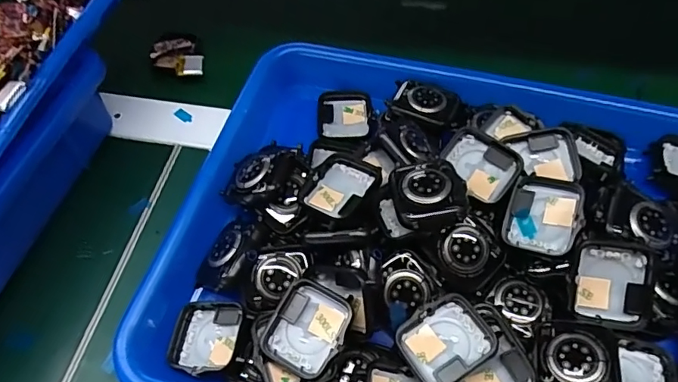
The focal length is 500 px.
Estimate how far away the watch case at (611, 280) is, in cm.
24.8
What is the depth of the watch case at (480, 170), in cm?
28.7
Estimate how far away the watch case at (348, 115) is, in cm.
34.1
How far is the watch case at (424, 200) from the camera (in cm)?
26.0
